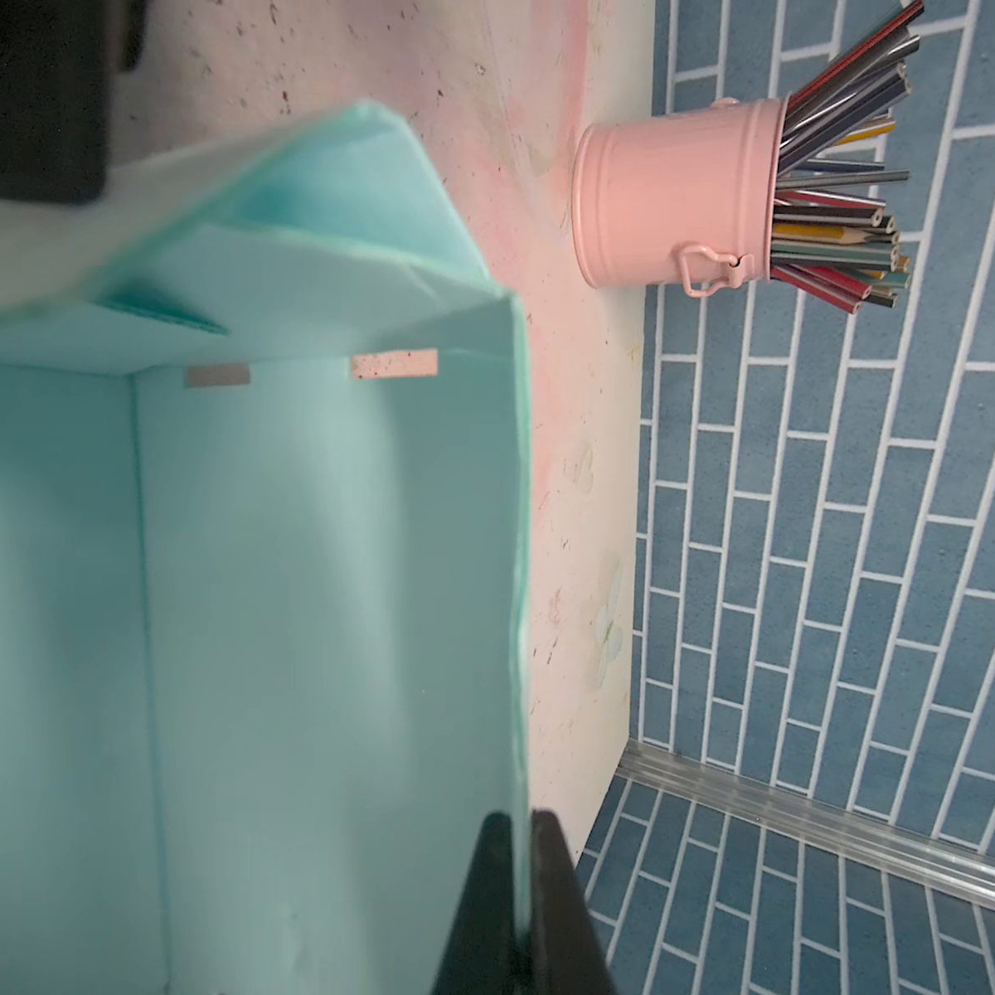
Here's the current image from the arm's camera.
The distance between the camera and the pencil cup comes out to 0.326 metres.
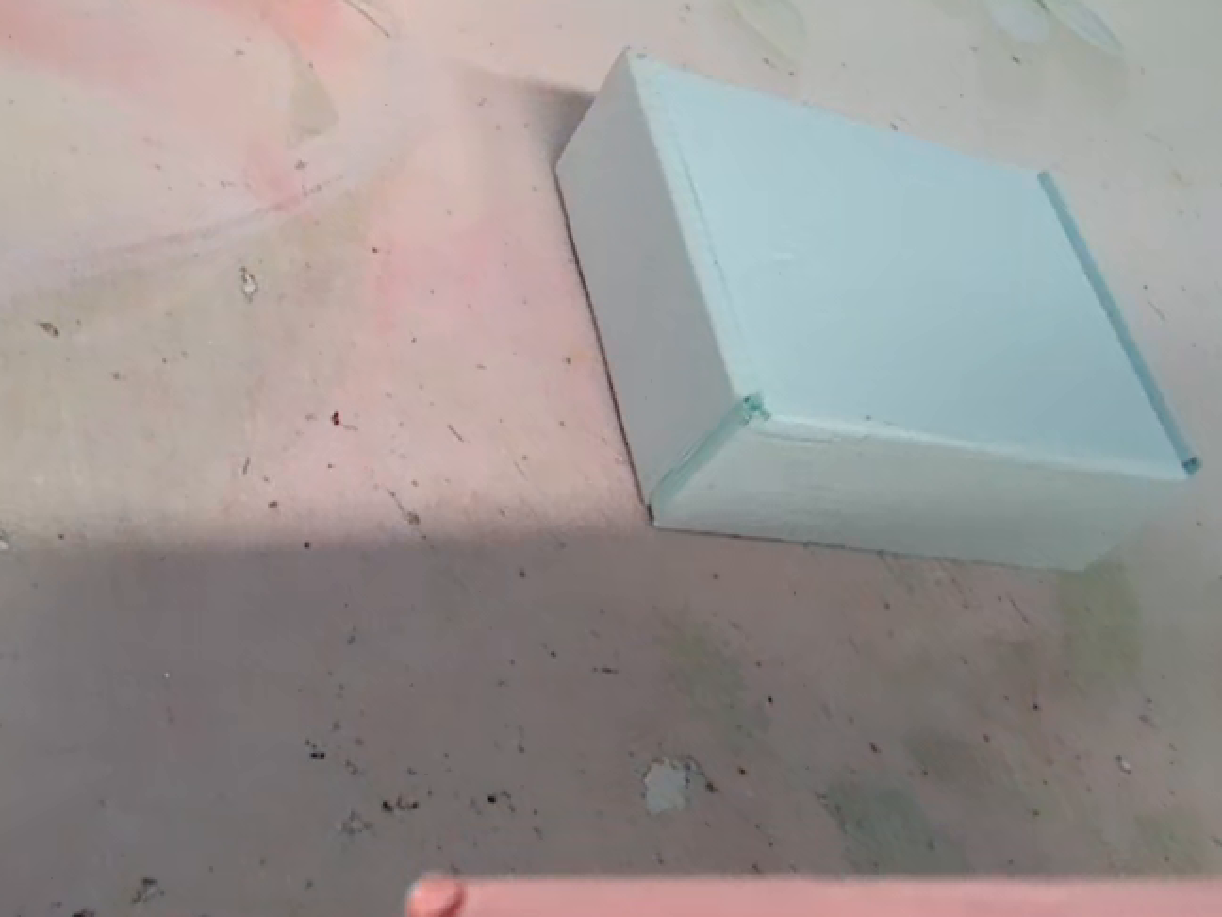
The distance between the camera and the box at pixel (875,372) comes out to 0.298 metres.
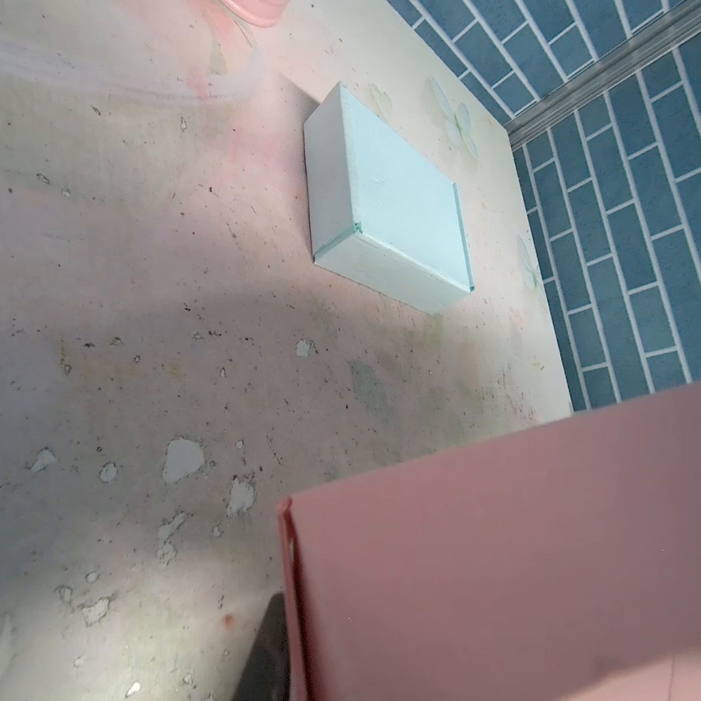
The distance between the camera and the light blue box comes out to 0.271 metres.
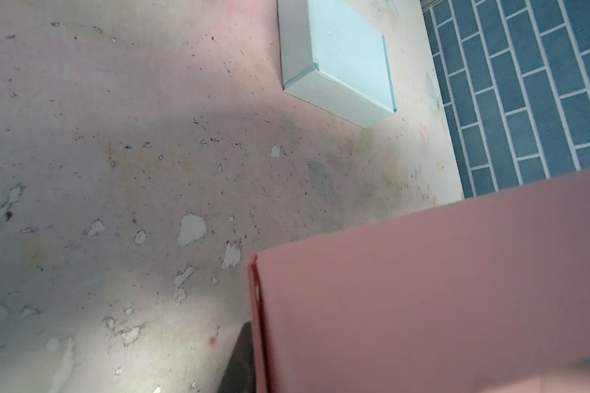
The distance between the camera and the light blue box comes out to 0.268 metres.
